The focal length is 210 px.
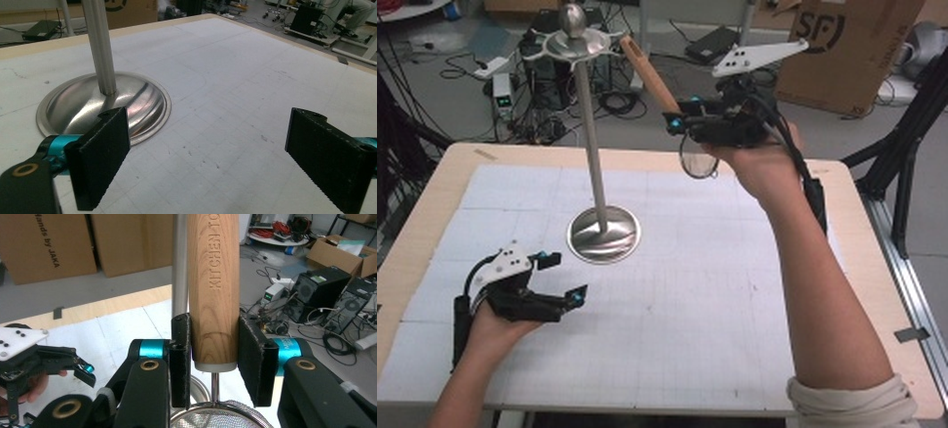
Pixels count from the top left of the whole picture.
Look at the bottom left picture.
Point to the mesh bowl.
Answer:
(223, 421)

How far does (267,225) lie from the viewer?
8.963ft

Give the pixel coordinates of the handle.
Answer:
(212,289)

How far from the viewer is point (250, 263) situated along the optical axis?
239.6 centimetres

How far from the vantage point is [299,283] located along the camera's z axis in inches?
61.05

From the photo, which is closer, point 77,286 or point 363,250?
point 77,286

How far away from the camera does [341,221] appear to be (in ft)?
9.051

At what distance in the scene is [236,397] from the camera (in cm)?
42.9

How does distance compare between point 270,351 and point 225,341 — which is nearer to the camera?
point 270,351

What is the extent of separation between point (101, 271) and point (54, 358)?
5.893 ft

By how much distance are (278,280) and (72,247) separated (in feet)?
6.125

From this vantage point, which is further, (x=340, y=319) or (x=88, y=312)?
(x=340, y=319)

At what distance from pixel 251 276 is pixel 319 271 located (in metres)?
0.699

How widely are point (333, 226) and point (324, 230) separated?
0.513 feet

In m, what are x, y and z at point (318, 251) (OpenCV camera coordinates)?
(1.483, -0.791, 2.394)

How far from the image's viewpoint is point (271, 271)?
2.281m

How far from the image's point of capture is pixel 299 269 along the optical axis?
2.393 metres

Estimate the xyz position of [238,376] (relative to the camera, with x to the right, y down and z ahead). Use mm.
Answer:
(110, 123, 464)

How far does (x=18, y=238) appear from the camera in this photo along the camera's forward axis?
148.9cm
